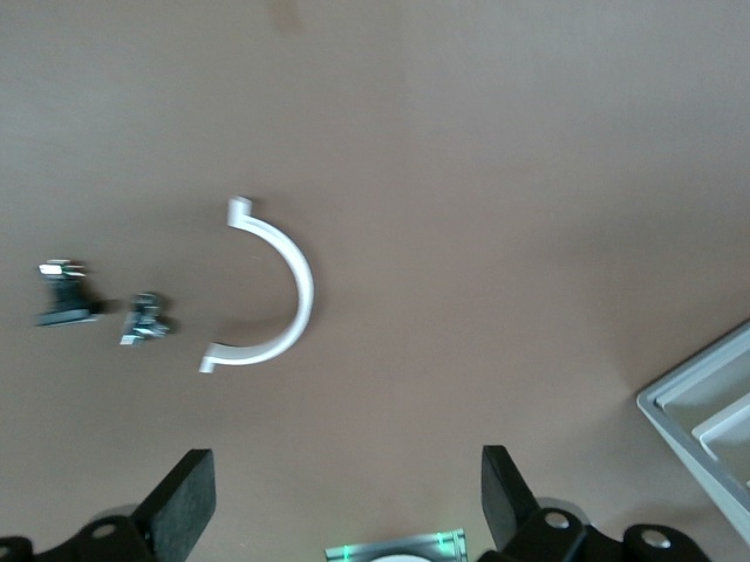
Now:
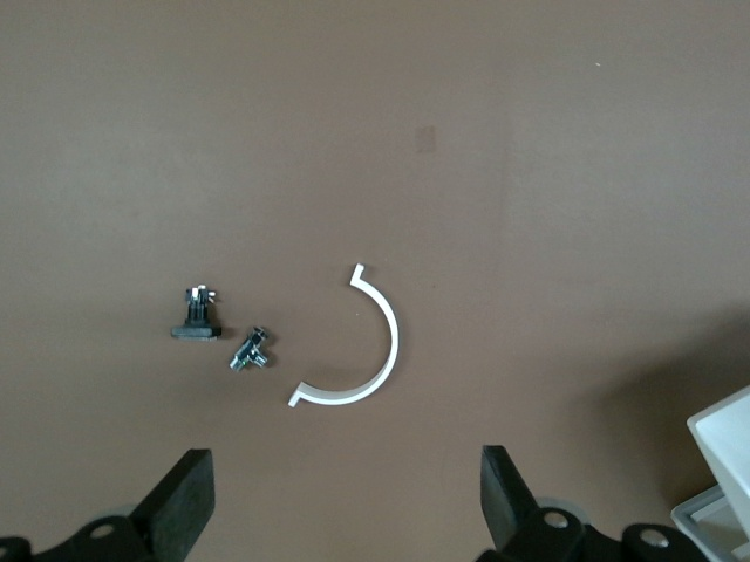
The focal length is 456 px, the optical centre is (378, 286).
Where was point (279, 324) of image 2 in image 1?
[168, 285]
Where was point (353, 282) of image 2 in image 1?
[235, 224]
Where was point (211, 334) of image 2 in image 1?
[88, 313]
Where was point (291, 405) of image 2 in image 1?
[207, 372]
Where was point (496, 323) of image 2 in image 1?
[420, 238]
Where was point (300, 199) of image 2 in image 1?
[144, 129]
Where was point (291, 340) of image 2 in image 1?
[187, 300]
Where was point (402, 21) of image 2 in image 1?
out of view
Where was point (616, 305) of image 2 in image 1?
[560, 191]
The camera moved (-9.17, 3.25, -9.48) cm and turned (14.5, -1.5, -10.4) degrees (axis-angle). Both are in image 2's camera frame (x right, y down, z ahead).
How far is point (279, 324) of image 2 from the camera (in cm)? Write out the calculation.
Same point in image 1: (168, 285)
Lens distortion: small
Corrected for the turn = (168, 285) rotated by (-14.5, 1.5, 10.4) degrees = (171, 364)
Parallax in x = 171 - 279 = -108 px
Pixels from centre = 171 - 378 = -207 px
Depth = (focal length · move right - pixels from centre · move ahead) / parallax = (456 · (-9.17) - (-207) · (-9.48)) / (-108) = (-4181.52 - 1962.36) / (-108) = -6143.88 / (-108) = 56.9 cm
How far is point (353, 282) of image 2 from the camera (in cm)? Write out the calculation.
Same point in image 1: (235, 224)
Lens distortion: small
Corrected for the turn = (235, 224) rotated by (-14.5, 1.5, 10.4) degrees = (252, 316)
Parallax in x = 252 - 353 = -101 px
Pixels from centre = 252 - 378 = -126 px
Depth = (focal length · move right - pixels from centre · move ahead) / parallax = (456 · (-9.17) - (-126) · (-9.48)) / (-101) = (-4181.52 - 1194.48) / (-101) = -5376 / (-101) = 53.2 cm
